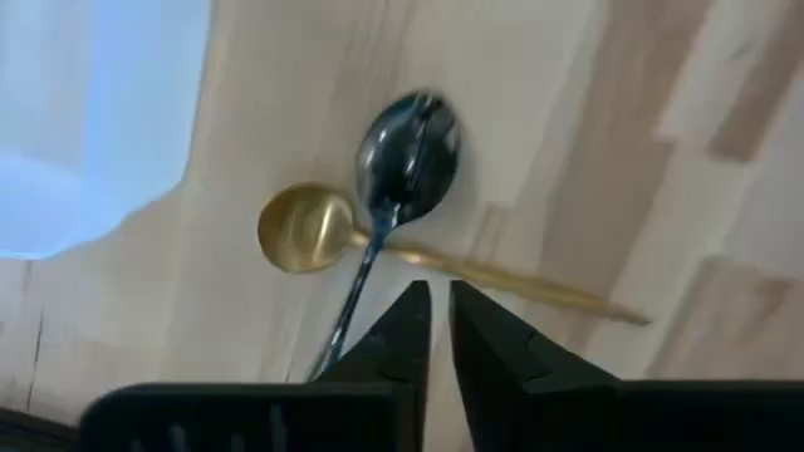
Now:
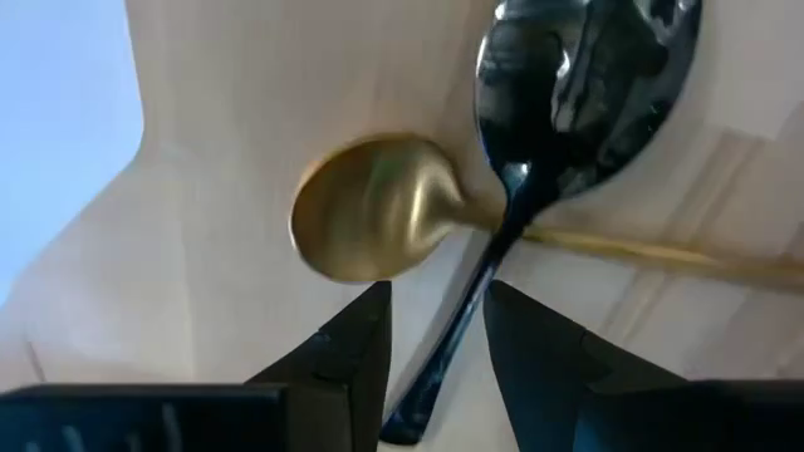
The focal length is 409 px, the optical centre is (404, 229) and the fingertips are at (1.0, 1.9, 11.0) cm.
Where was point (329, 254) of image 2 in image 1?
[279, 254]
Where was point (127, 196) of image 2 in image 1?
[160, 210]
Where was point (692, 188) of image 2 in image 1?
[478, 234]
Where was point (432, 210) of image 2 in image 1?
[337, 232]
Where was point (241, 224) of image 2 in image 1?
[225, 231]
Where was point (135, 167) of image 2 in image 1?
[172, 192]
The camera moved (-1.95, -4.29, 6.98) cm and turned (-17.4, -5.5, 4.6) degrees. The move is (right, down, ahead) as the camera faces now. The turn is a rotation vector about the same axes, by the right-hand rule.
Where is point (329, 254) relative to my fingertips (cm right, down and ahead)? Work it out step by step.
In image 1: (279, 254)
Lens distortion: small
With the camera's turn undone = (279, 254) rotated by (17.4, 5.5, -4.6) degrees = (316, 137)
Shift in y = 137 − 254 = -117 px
Pixels from centre = 137 − 229 = -92 px
Depth = (focal length × move down − pixels from centre × move ahead) ÷ shift = (409 × (-4.29) − (-92) × 6.98) ÷ (-117) = (-1754.61 − (-642.16)) ÷ (-117) = -1112.45 ÷ (-117) = 9.5 cm
Right of the camera = (x − centre x) × depth ÷ focal length = (329 − 404) × 9.5 ÷ 409 = -1.7 cm
Down from the camera = (y − centre y) × depth ÷ focal length = (254 − 229) × 9.5 ÷ 409 = 0.6 cm
Offset = (right, down, depth) − fingertips = (-1.7, 0.6, 9.5) − (1.0, 1.9, 11.0) = (-2.7, -1.3, -1.5) cm
Would the fingertips close on that exact spot? maybe
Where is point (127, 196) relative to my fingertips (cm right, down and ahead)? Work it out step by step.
In image 1: (160, 210)
Lens distortion: small
With the camera's turn undone = (160, 210) rotated by (17.4, 5.5, -4.6) degrees = (194, 103)
Shift in y = 103 − 196 = -93 px
Pixels from centre = 103 − 229 = -126 px
Depth = (focal length × move down − pixels from centre × move ahead) ÷ shift = (409 × (-4.29) − (-126) × 6.98) ÷ (-93) = (-1754.61 − (-879.48)) ÷ (-93) = -875.13 ÷ (-93) = 9.4 cm
Right of the camera = (x − centre x) × depth ÷ focal length = (127 − 404) × 9.4 ÷ 409 = -6.4 cm
Down from the camera = (y − centre y) × depth ÷ focal length = (196 − 229) × 9.4 ÷ 409 = -0.8 cm
Offset = (right, down, depth) − fingertips = (-6.4, -0.8, 9.4) − (1.0, 1.9, 11.0) = (-7.4, -2.7, -1.6) cm
Would the fingertips close on that exact spot? no
